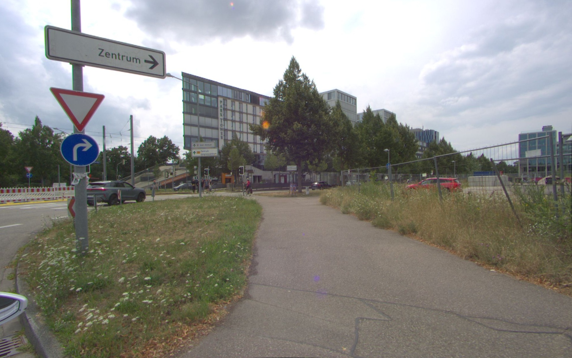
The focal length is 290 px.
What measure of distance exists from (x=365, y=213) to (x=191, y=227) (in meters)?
6.01

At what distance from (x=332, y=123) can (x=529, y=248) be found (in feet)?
85.9

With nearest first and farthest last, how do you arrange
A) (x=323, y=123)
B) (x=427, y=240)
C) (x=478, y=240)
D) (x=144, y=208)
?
(x=478, y=240), (x=427, y=240), (x=144, y=208), (x=323, y=123)

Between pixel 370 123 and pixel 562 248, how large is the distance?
45.8m

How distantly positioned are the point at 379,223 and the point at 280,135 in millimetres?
21653

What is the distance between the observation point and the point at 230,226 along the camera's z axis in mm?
8061

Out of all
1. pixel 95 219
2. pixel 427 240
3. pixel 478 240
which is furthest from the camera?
pixel 95 219

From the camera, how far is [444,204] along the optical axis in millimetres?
6820

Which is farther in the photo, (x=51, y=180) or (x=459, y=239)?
(x=51, y=180)

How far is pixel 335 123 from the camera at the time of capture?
3106cm

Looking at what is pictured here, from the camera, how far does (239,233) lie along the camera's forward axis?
7.63 meters

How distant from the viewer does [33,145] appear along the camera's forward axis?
48077 millimetres

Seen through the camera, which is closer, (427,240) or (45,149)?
(427,240)

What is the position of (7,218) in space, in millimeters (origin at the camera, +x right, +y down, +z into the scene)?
(-11160, 1323, 11721)

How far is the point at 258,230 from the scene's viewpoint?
8.64m

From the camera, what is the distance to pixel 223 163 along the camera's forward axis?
70583mm

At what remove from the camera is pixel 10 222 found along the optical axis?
11.0 metres

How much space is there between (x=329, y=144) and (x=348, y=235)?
25951 mm

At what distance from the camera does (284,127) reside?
30.5 metres

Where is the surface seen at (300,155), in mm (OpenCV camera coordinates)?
(1413, -2786, 29747)

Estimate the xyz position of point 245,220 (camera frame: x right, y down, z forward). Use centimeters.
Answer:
(-141, 119, 1015)

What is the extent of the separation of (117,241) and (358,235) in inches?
226
